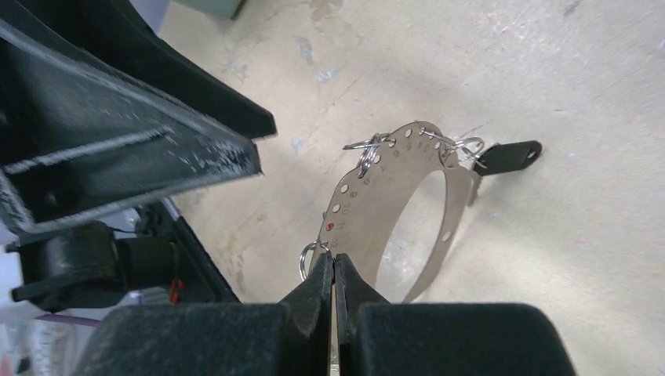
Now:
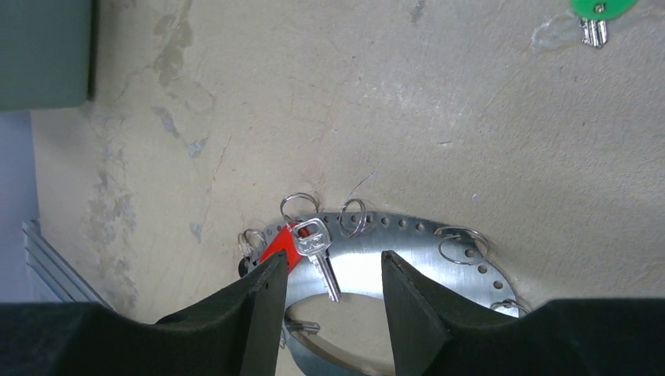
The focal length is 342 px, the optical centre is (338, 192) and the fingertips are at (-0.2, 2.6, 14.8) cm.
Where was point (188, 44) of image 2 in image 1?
out of view
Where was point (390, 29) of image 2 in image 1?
[543, 17]
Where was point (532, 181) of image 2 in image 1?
[625, 151]
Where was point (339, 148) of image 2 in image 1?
[465, 99]
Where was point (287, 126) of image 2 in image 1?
[422, 73]
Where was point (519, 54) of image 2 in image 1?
[645, 55]
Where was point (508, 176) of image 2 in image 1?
[605, 144]
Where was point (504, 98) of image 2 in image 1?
[622, 85]
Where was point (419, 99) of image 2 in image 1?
[548, 73]
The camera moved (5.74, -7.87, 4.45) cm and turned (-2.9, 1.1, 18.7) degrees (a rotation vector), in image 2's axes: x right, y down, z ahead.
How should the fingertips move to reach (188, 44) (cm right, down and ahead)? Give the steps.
Same point in image 1: out of view, so can't triangulate
Depth by eye ≈ 24.9 cm
Right of the camera ≈ -11.1 cm
Down from the camera ≈ -11.0 cm
From the fingertips = (right, down, depth) - fingertips = (-11.1, -11.0, 24.9) - (-0.2, 2.6, 14.8) = (-10.9, -13.6, 10.1) cm
Between the fingers? no
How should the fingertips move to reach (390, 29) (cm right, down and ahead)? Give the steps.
Same point in image 1: (543, 17)
Lens distortion: small
With the camera's turn undone = (543, 17) rotated by (2.9, -1.1, -18.7) degrees = (470, -61)
Shift in y = -61 - 29 = -90 px
Pixels from centre = -61 - 192 = -253 px
Depth = (focal length × move down - pixels from centre × move ahead) / shift = (342 × (-7.87) - (-253) × 4.45) / (-90) = (-2691.54 - (-1125.85)) / (-90) = -1565.69 / (-90) = 17.4 cm
Right of the camera = (x - centre x) × depth / focal length = (390 - 338) × 17.4 / 342 = 2.6 cm
Down from the camera = (y - centre y) × depth / focal length = (29 - 192) × 17.4 / 342 = -8.3 cm
From the fingertips = (right, down, depth) - fingertips = (2.6, -8.3, 17.4) - (-0.2, 2.6, 14.8) = (2.8, -10.9, 2.6) cm
Between the fingers? no
